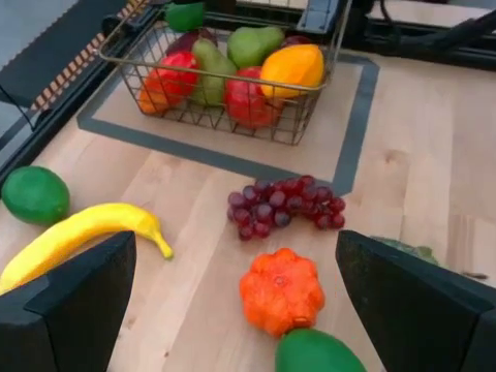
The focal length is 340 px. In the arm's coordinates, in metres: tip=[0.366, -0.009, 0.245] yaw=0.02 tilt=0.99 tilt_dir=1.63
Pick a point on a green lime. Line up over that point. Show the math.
Green lime: at (35, 192)
Spot straight below the gripper: (230, 369)
Error right in the picture ≈ -0.216 m
Error up in the picture ≈ 0.172 m
Picture right, in the arm's axes = (cos(yaw), sin(yaw)) = (cos(0.02), sin(0.02)) = (1.000, 0.020)
Picture up, in the arm's axes = (-sin(yaw), cos(yaw)) = (-0.020, 1.000)
Move = error right × picture right + error up × picture up = -0.216 × (1.000, 0.020) + 0.172 × (-0.020, 1.000) = (-0.219, 0.168) m
Goal = tip + move = (0.366, -0.009) + (-0.219, 0.168) = (0.147, 0.159) m
Distance to move = √((-0.219)² + 0.168²) = 0.276 m
Lined up already (within 0.02 m)? 0.276 ≥ 0.02, so no
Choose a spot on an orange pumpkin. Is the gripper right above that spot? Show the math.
Orange pumpkin: at (281, 293)
Spot straight below the gripper: (230, 369)
Error right in the picture ≈ 0.046 m
Error up in the picture ≈ 0.051 m
Picture right, in the arm's axes = (cos(yaw), sin(yaw)) = (cos(0.02), sin(0.02)) = (1.000, 0.020)
Picture up, in the arm's axes = (-sin(yaw), cos(yaw)) = (-0.020, 1.000)
Move = error right × picture right + error up × picture up = 0.046 × (1.000, 0.020) + 0.051 × (-0.020, 1.000) = (0.045, 0.052) m
Goal = tip + move = (0.366, -0.009) + (0.045, 0.052) = (0.411, 0.043) m
Distance to move = √(0.045² + 0.052²) = 0.069 m
Lined up (within 0.02 m)? 0.069 ≥ 0.02, so no
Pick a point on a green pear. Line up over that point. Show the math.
Green pear: at (215, 63)
Spot straight below the gripper: (230, 369)
Error right in the picture ≈ -0.007 m
Error up in the picture ≈ 0.359 m
Picture right, in the arm's axes = (cos(yaw), sin(yaw)) = (cos(0.02), sin(0.02)) = (1.000, 0.020)
Picture up, in the arm's axes = (-sin(yaw), cos(yaw)) = (-0.020, 1.000)
Move = error right × picture right + error up × picture up = -0.007 × (1.000, 0.020) + 0.359 × (-0.020, 1.000) = (-0.014, 0.359) m
Goal = tip + move = (0.366, -0.009) + (-0.014, 0.359) = (0.352, 0.350) m
Distance to move = √((-0.014)² + 0.359²) = 0.359 m
Lined up already (within 0.02 m)? 0.359 ≥ 0.02, so no
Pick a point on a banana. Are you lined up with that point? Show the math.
Banana: at (112, 217)
Spot straight below the gripper: (230, 369)
Error right in the picture ≈ -0.129 m
Error up in the picture ≈ 0.152 m
Picture right, in the arm's axes = (cos(yaw), sin(yaw)) = (cos(0.02), sin(0.02)) = (1.000, 0.020)
Picture up, in the arm's axes = (-sin(yaw), cos(yaw)) = (-0.020, 1.000)
Move = error right × picture right + error up × picture up = -0.129 × (1.000, 0.020) + 0.152 × (-0.020, 1.000) = (-0.132, 0.149) m
Goal = tip + move = (0.366, -0.009) + (-0.132, 0.149) = (0.234, 0.140) m
Distance to move = √((-0.132)² + 0.149²) = 0.199 m
Lined up (within 0.02 m)? 0.199 ≥ 0.02, so no
